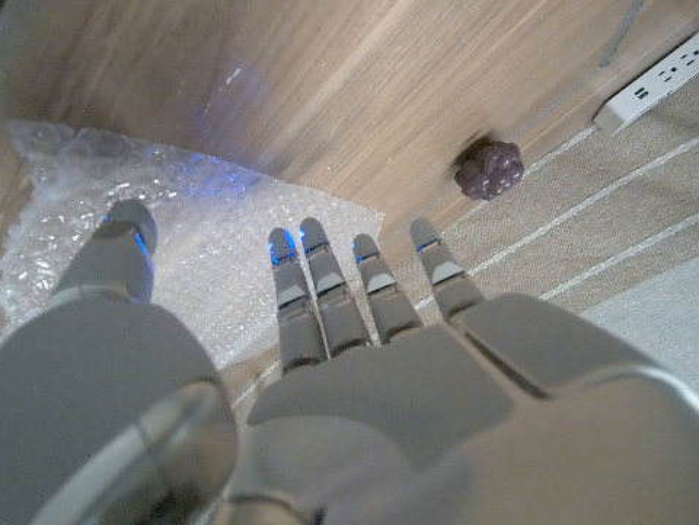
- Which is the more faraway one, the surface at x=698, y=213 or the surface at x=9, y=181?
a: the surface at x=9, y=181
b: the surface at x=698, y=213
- b: the surface at x=698, y=213
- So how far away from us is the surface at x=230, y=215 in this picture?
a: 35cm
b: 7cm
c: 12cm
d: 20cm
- d: 20cm
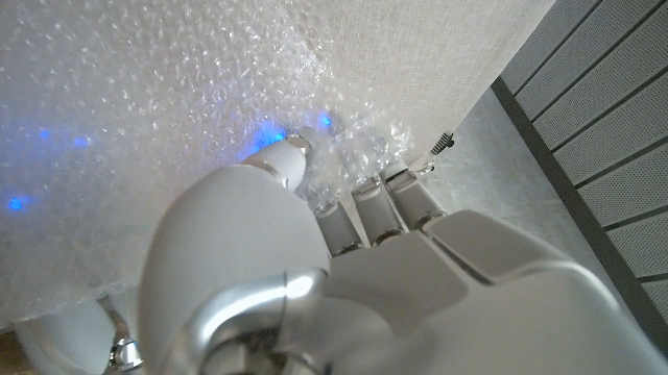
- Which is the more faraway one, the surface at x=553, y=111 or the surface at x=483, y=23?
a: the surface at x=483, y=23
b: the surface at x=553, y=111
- b: the surface at x=553, y=111
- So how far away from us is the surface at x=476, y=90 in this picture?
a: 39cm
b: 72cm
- b: 72cm
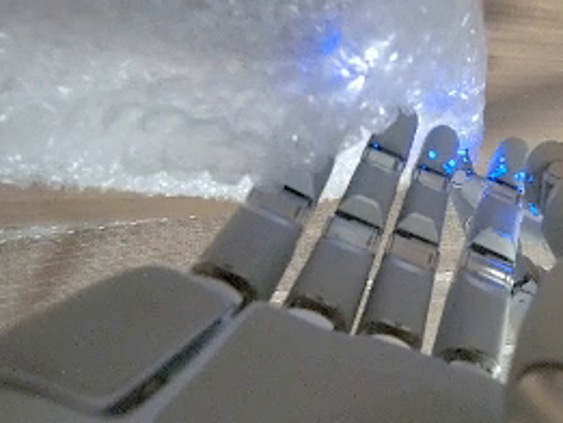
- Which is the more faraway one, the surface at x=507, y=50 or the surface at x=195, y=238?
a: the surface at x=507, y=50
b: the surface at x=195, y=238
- b: the surface at x=195, y=238
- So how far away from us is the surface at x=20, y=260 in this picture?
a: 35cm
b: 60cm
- b: 60cm
